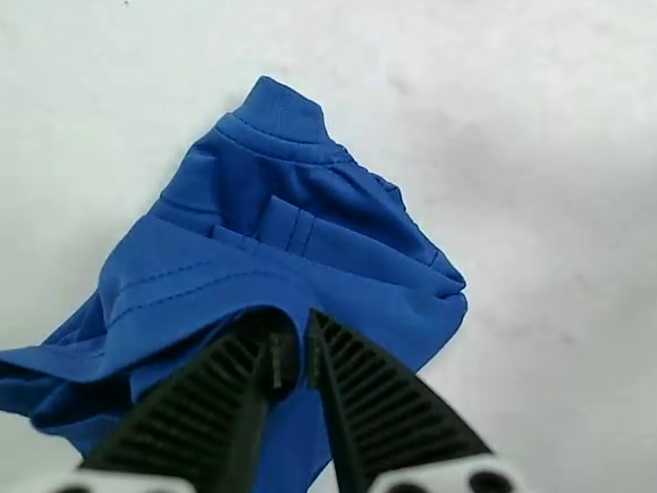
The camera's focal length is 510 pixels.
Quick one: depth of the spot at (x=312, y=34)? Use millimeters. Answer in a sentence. In this image, the depth of the spot at (x=312, y=34) is roughly 198 millimeters.
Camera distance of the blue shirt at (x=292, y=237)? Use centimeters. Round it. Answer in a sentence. The blue shirt at (x=292, y=237) is at a depth of 19 centimeters.
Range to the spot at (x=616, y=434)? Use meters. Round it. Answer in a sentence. In this image, the depth of the spot at (x=616, y=434) is roughly 0.22 meters.
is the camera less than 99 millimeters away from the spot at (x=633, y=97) no
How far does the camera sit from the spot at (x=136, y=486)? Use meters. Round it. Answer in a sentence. The distance from the camera to the spot at (x=136, y=486) is 0.07 meters.
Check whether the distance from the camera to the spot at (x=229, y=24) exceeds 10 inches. no
